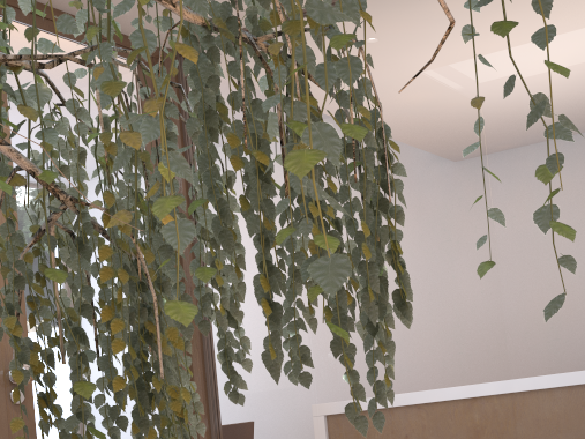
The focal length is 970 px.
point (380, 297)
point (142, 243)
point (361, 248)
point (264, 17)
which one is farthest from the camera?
point (142, 243)

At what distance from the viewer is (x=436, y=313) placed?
13.0 feet

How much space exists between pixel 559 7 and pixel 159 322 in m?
2.83

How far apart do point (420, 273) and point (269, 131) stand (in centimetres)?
273

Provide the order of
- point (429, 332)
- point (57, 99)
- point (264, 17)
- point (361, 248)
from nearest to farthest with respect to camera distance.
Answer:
point (361, 248) < point (264, 17) < point (429, 332) < point (57, 99)

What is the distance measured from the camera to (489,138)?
392 cm

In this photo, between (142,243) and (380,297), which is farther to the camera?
(142,243)

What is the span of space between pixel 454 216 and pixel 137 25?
2.55 m

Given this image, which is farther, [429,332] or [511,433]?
[429,332]

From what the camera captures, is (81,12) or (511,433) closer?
(81,12)

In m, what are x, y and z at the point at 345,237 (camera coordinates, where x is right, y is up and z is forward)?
(0.22, -0.08, 4.27)

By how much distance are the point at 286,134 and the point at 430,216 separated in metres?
2.76

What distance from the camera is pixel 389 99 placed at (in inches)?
166

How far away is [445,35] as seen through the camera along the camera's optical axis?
1.07 metres

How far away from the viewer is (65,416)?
398 cm

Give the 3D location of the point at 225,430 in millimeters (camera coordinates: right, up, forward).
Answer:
(-295, -966, 4530)

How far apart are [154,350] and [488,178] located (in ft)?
8.81

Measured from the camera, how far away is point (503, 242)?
3.83 m

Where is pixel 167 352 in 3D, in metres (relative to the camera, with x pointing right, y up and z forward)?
(-0.17, -0.19, 1.42)

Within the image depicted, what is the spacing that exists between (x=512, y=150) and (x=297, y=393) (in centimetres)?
142

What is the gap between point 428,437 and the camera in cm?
393

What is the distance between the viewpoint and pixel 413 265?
406 centimetres

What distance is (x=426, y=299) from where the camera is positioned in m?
4.00
